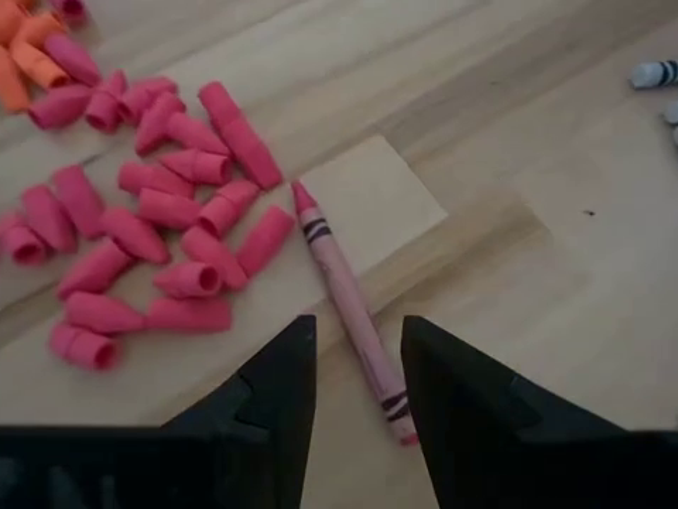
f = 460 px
If y grows downward from the top of the photo, does the silver-grey crayon near x=674, y=71 have a bigger y than the thin pink wax crayon near x=389, y=386?
no
Which way, right or left, should the robot turn its wrist to bring the silver-grey crayon near x=674, y=71 to the middle of the picture?
right
To set a block down between the silver-grey crayon near x=674, y=71 and the thin pink wax crayon near x=389, y=386 in the image, which side of the thin pink wax crayon near x=389, y=386 should it go on, left or right?
right
Printing this photo line by line beginning at the top, would the thin pink wax crayon near x=389, y=386 start printing later than the silver-grey crayon near x=674, y=71?
yes
